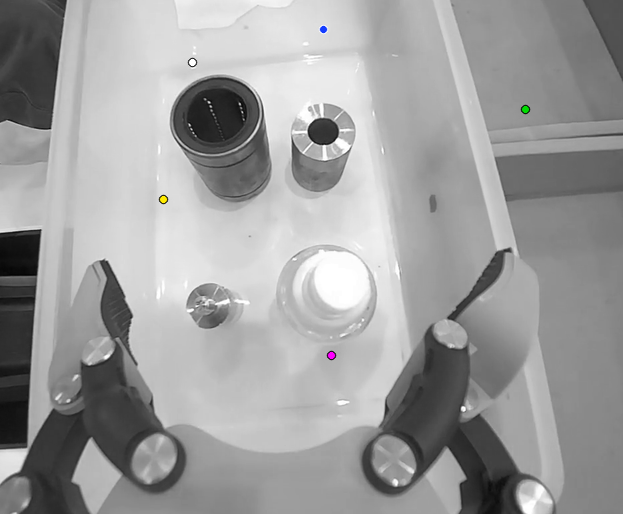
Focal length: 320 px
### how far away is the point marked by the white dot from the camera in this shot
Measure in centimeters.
24.1 cm

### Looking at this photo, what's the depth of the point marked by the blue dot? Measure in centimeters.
22.8 cm

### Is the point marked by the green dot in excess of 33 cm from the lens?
No

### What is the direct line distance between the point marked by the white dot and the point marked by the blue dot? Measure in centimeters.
10.7 cm

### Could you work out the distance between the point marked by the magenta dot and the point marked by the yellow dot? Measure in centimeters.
16.4 cm

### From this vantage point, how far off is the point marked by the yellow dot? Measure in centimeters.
22.7 cm

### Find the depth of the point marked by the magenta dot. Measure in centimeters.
21.7 cm

